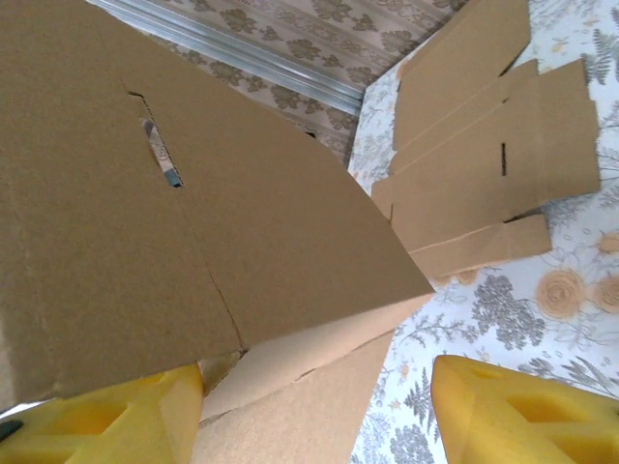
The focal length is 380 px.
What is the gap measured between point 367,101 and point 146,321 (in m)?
0.793

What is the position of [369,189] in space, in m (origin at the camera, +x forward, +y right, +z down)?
(0.676, 0.103, -0.075)

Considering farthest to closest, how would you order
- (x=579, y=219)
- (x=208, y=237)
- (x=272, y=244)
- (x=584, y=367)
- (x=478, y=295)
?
(x=478, y=295), (x=579, y=219), (x=584, y=367), (x=272, y=244), (x=208, y=237)

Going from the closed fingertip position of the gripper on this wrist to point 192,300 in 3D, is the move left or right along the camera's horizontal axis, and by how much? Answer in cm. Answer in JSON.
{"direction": "left", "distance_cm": 2.9}

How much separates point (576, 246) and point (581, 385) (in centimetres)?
10.5

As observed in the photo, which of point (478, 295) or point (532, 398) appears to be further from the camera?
point (478, 295)

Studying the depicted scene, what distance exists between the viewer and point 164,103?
13.2cm

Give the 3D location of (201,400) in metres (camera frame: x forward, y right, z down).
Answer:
(0.096, -0.028, 0.043)

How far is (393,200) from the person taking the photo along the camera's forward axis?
1.847 ft

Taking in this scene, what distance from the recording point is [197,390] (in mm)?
91

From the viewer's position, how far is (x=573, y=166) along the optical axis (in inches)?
12.34

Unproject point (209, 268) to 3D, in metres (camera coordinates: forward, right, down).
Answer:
(0.099, -0.027, 0.010)

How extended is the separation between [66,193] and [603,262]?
0.336 meters

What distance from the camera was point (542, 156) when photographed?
340mm

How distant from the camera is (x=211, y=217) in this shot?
0.375ft

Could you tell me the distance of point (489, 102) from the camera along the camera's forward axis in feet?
1.406

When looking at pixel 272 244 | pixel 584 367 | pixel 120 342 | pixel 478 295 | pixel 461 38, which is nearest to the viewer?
pixel 120 342

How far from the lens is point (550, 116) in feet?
1.138

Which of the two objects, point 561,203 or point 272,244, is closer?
point 272,244

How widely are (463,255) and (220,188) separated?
341 millimetres

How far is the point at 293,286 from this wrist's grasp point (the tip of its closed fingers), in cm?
3.7

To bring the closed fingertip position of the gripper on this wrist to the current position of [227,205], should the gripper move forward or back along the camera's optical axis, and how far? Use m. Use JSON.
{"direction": "forward", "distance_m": 0.032}

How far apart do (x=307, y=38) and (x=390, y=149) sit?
28.5 centimetres

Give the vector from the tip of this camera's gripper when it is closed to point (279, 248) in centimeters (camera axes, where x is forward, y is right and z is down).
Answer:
(4.0, -1.3, -3.0)

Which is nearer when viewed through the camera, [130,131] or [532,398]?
[532,398]

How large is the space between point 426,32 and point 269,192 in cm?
60.9

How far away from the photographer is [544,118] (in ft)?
1.155
